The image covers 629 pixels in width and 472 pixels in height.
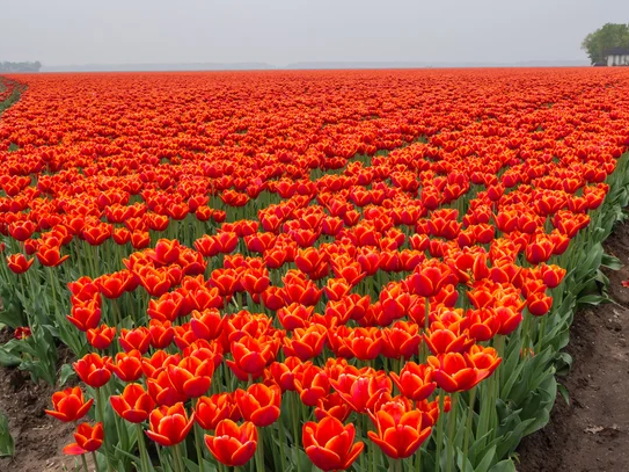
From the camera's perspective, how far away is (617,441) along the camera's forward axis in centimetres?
417

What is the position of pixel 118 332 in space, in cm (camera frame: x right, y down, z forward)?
(-146, 72, 446)

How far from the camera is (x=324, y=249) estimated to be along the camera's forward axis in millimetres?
3839

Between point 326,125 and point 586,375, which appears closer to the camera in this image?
point 586,375

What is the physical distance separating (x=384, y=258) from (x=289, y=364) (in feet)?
4.71

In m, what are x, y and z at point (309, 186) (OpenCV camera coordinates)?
(-0.05, -0.52, 6.27)

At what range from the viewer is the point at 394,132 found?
37.7ft

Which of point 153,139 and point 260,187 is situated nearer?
point 260,187

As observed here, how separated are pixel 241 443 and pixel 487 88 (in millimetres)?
24852

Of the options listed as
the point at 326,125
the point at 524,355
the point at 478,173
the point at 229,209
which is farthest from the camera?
the point at 326,125

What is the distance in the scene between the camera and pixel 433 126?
11.7m

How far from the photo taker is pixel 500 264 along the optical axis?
3.40m

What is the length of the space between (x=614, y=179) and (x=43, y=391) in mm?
8201

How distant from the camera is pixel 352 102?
1922 cm

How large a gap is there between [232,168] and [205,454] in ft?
13.8

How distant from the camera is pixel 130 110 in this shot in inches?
671

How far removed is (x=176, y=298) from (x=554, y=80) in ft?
104

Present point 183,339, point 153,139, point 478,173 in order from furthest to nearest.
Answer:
1. point 153,139
2. point 478,173
3. point 183,339

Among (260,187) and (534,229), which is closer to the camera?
(534,229)

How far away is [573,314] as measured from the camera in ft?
18.7

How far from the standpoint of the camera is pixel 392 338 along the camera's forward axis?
2561mm

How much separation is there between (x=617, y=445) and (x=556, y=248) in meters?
1.46

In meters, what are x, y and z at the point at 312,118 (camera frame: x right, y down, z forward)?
(-0.05, -2.60, 13.21)
